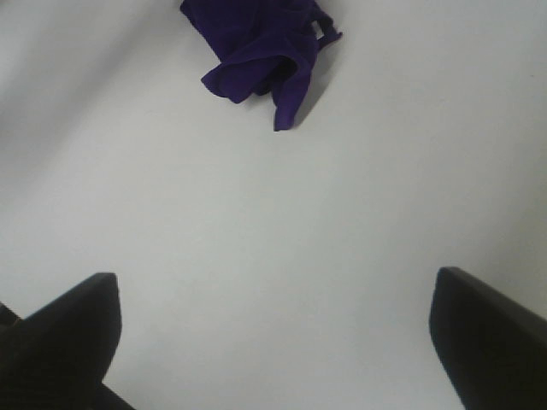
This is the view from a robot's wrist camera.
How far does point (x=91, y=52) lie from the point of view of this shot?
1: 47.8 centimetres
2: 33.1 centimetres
1
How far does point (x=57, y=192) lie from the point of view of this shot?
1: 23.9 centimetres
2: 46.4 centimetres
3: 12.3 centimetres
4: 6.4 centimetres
2
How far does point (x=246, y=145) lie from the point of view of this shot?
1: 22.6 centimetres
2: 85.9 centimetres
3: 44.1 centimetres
3
